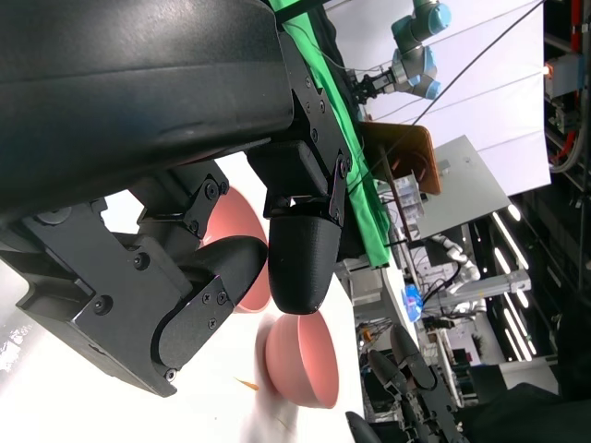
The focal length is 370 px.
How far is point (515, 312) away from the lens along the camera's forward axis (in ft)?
12.98

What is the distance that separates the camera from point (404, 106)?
185.5 cm

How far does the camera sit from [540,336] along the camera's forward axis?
3866 mm

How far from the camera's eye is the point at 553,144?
10.758ft

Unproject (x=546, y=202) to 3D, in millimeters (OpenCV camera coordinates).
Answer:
(2471, -191, 3652)

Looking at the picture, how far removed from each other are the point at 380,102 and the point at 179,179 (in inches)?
73.38

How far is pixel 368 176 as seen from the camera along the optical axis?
120.6cm

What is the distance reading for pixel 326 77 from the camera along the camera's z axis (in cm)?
91.4

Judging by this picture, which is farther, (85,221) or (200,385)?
(200,385)

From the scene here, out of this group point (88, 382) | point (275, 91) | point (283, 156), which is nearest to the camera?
point (275, 91)

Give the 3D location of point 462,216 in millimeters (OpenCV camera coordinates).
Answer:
(709, -22, 1601)

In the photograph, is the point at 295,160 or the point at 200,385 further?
the point at 200,385

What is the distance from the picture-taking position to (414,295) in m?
1.61

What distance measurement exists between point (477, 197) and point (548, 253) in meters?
2.92

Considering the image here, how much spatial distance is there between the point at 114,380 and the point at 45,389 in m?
0.04

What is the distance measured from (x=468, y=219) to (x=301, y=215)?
5.343 feet

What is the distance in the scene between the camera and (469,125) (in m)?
2.07

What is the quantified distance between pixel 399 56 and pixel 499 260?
131.40 inches

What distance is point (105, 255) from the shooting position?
7.7 cm

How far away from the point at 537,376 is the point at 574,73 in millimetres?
2560

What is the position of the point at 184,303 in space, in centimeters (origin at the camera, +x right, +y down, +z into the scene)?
(-3.1, 2.2, 9.7)

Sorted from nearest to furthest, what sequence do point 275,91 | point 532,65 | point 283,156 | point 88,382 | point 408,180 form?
1. point 275,91
2. point 283,156
3. point 88,382
4. point 408,180
5. point 532,65

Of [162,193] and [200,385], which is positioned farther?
[200,385]
